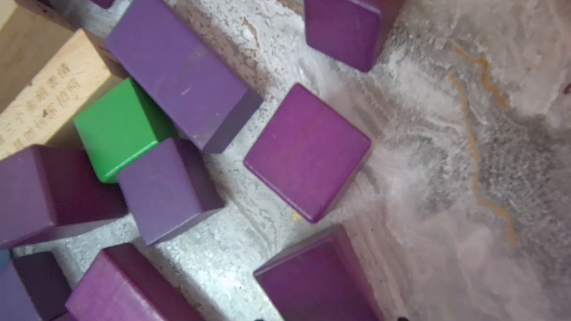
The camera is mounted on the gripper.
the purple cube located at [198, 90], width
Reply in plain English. A grasp on the purple cube located at [198, 90] requires a jaw opening of about 0.029 m.
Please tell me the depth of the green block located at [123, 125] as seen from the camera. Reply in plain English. Judging by eye, the green block located at [123, 125] is 0.108 m from the camera.
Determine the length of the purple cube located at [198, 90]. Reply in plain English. Judging from the image, the purple cube located at [198, 90] is about 0.062 m long.
